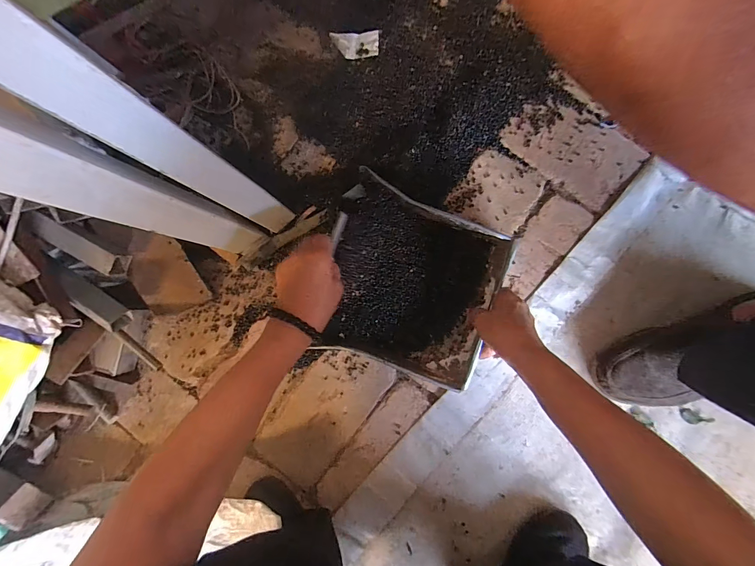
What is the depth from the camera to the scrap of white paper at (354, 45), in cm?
53.9
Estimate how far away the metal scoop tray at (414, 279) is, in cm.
49.0
